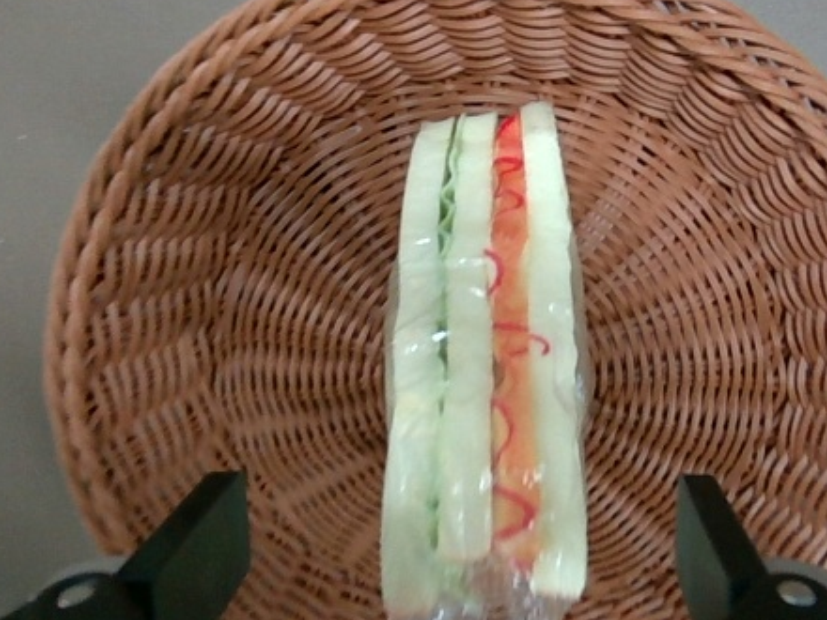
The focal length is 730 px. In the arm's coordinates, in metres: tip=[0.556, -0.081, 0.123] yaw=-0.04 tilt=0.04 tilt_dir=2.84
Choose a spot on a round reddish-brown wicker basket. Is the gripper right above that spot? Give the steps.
Round reddish-brown wicker basket: pixel (765, 325)
Going straight down, the gripper lands at: (470, 475)
Offset right in the image ~ 0.099 m
Offset up in the image ~ 0.007 m
Image right, in the arm's axes = (cos(yaw), sin(yaw)) = (cos(-0.04), sin(-0.04)) = (0.999, -0.040)
Image up, in the arm's axes = (-sin(yaw), cos(yaw)) = (0.040, 0.999)
Move = offset right * image right + offset up * image up = 0.099 * (0.999, -0.040) + 0.007 * (0.040, 0.999) = (0.099, 0.003) m
New position = tip + move = (0.556, -0.081) + (0.099, 0.003) = (0.655, -0.078) m
Length of the move = sqrt(0.099**2 + 0.003**2) = 0.099 m
Lined up (within 0.02 m)? 0.099 >= 0.02, so no
